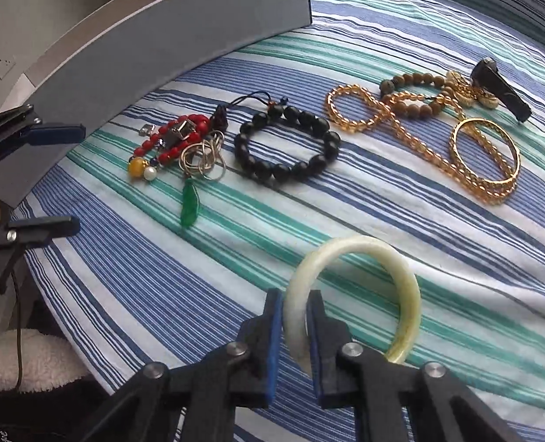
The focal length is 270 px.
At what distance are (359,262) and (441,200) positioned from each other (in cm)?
7.5

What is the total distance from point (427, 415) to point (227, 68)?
0.314m

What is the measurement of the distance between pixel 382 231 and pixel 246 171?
0.338ft

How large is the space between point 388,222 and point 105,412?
6.70 inches

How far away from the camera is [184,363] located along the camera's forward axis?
0.146 m

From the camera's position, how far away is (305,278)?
120 millimetres

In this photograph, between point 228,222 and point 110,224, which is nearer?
point 228,222

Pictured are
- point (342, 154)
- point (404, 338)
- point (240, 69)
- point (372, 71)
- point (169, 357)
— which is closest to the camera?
point (404, 338)

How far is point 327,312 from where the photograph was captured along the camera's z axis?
0.146 m

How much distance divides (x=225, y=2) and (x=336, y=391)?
1.065 ft

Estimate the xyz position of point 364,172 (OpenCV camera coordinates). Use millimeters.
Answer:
(63, -34, 177)

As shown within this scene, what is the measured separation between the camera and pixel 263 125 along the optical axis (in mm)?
209

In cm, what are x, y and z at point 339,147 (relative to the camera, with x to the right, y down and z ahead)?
(4.9, -5.4, 18.9)

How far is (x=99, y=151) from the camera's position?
244mm

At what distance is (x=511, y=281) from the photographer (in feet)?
0.408

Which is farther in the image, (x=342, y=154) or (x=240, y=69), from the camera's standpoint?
(x=240, y=69)

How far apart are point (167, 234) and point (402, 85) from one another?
9.32 inches

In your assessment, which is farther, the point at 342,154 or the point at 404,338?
the point at 342,154

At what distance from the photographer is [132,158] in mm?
217

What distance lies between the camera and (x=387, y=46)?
23.8 centimetres

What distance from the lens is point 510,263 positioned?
0.422 ft

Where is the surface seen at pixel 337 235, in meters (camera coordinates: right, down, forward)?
(0.040, 0.009, 0.163)

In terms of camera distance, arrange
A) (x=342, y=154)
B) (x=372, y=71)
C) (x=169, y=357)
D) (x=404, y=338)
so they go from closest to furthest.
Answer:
1. (x=404, y=338)
2. (x=169, y=357)
3. (x=342, y=154)
4. (x=372, y=71)
